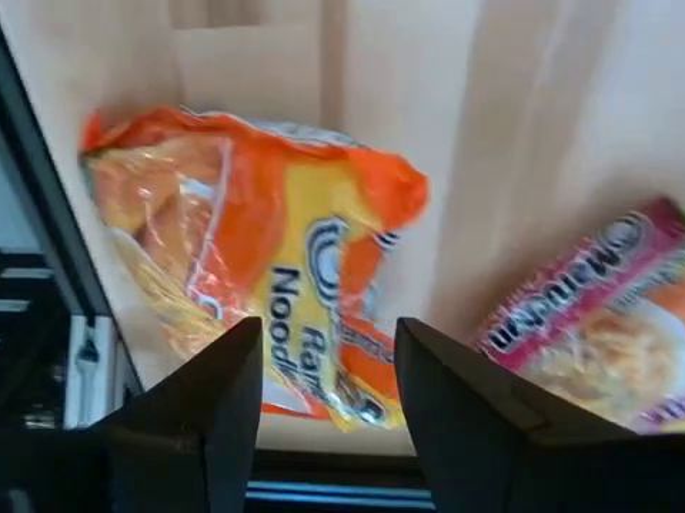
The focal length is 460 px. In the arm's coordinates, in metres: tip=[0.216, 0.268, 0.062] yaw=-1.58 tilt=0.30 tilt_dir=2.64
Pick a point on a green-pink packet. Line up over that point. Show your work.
Green-pink packet: at (625, 329)
Going straight down, the gripper lands at: (340, 266)
Offset right in the image: about 0.099 m
Offset up in the image: about -0.032 m
Image right, in the arm's axes = (cos(yaw), sin(yaw)) = (cos(-1.58), sin(-1.58)) = (-0.009, -1.000)
Image up, in the arm's axes = (-sin(yaw), cos(yaw)) = (1.000, -0.009)
Move = offset right * image right + offset up * image up = 0.099 * (-0.009, -1.000) + (-0.032) * (1.000, -0.009) = (-0.033, -0.099) m
Goal = tip + move = (0.216, 0.268) + (-0.033, -0.099) = (0.183, 0.169) m
Distance to move = sqrt((-0.033)^2 + (-0.099)^2) = 0.104 m
Already lined up (within 0.02 m)? 0.104 >= 0.02, so no
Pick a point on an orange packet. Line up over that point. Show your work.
Orange packet: at (254, 257)
Going straight down, the gripper lands at: (340, 266)
Offset right in the image: about -0.025 m
Offset up in the image: about -0.001 m
Image right, in the arm's axes = (cos(yaw), sin(yaw)) = (cos(-1.58), sin(-1.58)) = (-0.009, -1.000)
Image up, in the arm's axes = (-sin(yaw), cos(yaw)) = (1.000, -0.009)
Move = offset right * image right + offset up * image up = -0.025 * (-0.009, -1.000) + (-0.001) * (1.000, -0.009) = (-0.001, 0.025) m
Goal = tip + move = (0.216, 0.268) + (-0.001, 0.025) = (0.215, 0.293) m
Distance to move = sqrt((-0.001)^2 + 0.025^2) = 0.025 m
Already lined up (within 0.02 m)? 0.025 >= 0.02, so no
